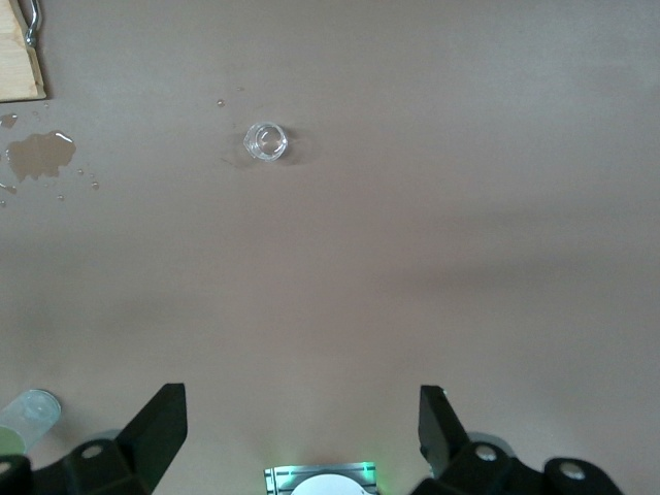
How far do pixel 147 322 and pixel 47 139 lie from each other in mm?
294

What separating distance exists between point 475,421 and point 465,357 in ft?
0.42

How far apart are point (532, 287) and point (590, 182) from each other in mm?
173

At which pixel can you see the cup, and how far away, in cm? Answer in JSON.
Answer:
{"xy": [265, 141], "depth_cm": 54.6}

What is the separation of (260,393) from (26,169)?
479 millimetres

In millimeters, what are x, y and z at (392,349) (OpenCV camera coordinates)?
(96, 160, 641)

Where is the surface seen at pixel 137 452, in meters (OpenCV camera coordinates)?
(-0.056, 0.058, 0.114)

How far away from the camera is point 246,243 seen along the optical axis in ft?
1.93

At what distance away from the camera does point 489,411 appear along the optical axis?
678 millimetres

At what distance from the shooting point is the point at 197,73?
1.707ft

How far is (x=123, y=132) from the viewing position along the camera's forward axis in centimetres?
54.0

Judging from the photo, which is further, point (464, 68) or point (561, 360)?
point (561, 360)

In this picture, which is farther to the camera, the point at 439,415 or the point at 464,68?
the point at 464,68

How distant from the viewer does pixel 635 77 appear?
530mm

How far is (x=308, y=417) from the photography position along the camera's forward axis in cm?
67.5

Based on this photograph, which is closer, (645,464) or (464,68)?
(464,68)

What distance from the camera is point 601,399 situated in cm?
67.4

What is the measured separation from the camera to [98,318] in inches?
24.31
